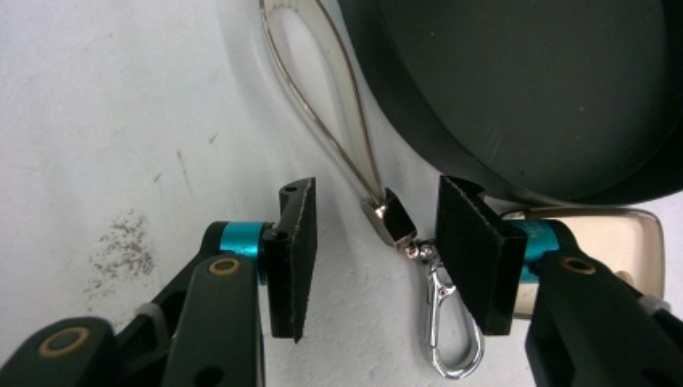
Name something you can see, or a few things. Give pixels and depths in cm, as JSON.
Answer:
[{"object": "tray wall", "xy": [419, 121], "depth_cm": 10.5}, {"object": "silver snap hook", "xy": [447, 331], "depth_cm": 12.6}, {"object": "pale translucent tag", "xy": [601, 242], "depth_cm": 12.0}, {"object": "strap", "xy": [322, 97], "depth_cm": 11.9}, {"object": "dark metal clamp", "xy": [390, 218], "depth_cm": 10.7}]

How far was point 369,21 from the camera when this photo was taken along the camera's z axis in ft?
0.32

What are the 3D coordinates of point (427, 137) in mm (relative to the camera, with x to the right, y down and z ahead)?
(27, -17, 108)

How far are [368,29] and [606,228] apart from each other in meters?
0.11

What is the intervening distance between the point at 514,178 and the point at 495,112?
0.03m

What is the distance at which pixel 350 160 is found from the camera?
116 mm

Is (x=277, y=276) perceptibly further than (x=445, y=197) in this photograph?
No

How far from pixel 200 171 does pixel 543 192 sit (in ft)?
0.41

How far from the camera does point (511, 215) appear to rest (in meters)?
0.11

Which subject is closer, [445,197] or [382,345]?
[445,197]

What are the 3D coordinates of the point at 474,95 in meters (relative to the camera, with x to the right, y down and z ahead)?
(0.049, -0.036, 0.127)

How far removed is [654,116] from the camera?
0.463 ft

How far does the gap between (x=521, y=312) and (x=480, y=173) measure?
58mm

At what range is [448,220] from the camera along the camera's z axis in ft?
0.30

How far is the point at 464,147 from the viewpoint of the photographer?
0.10 metres

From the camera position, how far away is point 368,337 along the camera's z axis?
0.12 meters

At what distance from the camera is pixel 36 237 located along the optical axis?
0.10 meters
